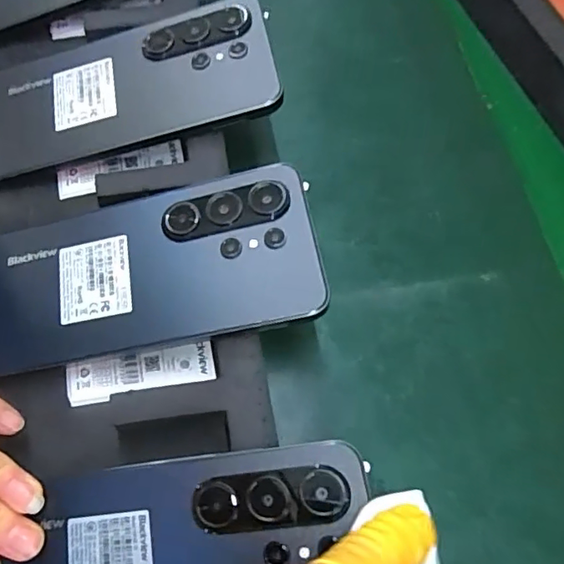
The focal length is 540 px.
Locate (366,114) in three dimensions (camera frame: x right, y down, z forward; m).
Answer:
(0.043, -0.094, 0.336)

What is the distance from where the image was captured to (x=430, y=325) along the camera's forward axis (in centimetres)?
28.6

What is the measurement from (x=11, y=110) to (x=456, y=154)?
0.833ft

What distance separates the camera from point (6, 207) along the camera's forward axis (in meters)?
0.275

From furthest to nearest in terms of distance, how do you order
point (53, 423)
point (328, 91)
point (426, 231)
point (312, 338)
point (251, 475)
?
point (328, 91) → point (426, 231) → point (312, 338) → point (53, 423) → point (251, 475)

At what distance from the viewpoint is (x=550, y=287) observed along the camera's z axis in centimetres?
31.6

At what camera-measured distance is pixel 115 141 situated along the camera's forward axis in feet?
0.922

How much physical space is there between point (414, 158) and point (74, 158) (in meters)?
0.189

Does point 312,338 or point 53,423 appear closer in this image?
point 53,423

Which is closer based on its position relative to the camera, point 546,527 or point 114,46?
point 546,527

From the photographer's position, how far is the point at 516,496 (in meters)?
0.256

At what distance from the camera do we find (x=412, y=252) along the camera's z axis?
11.86 inches

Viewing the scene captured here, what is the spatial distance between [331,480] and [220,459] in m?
0.043

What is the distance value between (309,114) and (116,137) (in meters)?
0.119

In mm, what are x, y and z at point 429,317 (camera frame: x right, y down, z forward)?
(69, 19, 288)

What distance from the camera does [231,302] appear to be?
0.779 ft

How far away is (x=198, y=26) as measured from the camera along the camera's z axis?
0.296 metres

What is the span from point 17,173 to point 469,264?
0.798 ft

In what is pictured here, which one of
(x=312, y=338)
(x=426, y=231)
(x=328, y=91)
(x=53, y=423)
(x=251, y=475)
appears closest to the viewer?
(x=251, y=475)

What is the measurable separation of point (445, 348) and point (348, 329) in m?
0.047

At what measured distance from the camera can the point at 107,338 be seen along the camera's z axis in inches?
9.20

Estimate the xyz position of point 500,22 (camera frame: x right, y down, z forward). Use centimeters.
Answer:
(12.5, -15.5, 37.8)
